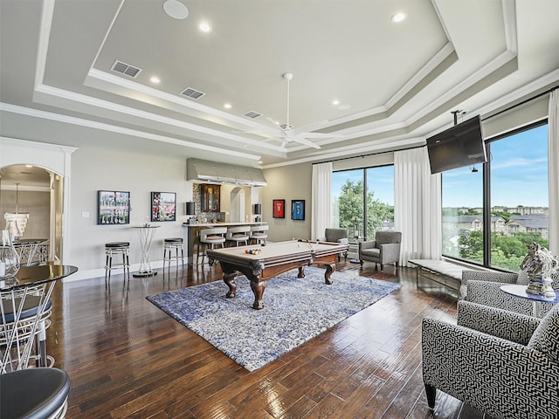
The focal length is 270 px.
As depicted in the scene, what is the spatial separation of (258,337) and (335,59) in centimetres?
382

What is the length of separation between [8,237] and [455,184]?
23.3ft

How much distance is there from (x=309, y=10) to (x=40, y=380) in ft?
11.8

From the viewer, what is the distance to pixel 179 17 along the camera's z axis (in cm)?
292

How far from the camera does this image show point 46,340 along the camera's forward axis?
2.96 metres

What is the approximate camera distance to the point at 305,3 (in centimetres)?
275

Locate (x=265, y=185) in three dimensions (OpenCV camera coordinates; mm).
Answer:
(-502, -837, 9273)

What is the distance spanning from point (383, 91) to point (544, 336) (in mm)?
4427

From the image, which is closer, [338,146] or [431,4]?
[431,4]

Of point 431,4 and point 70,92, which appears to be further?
point 70,92

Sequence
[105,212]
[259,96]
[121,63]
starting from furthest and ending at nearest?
1. [105,212]
2. [259,96]
3. [121,63]

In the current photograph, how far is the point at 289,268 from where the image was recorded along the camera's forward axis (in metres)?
4.32

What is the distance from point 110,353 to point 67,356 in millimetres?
384

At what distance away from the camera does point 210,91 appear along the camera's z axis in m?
4.73

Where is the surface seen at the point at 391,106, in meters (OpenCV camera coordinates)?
(2.29, -2.09, 5.42)

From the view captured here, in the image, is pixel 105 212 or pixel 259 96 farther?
pixel 105 212

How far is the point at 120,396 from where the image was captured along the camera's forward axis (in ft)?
6.82

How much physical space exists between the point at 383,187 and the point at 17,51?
24.5 feet

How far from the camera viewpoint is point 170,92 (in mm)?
4855

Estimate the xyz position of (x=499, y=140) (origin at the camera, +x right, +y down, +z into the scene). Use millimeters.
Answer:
(3892, -1230, 4715)

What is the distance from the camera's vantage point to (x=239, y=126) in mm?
6332

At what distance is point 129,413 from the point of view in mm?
1904

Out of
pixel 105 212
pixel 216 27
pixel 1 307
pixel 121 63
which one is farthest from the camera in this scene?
pixel 105 212
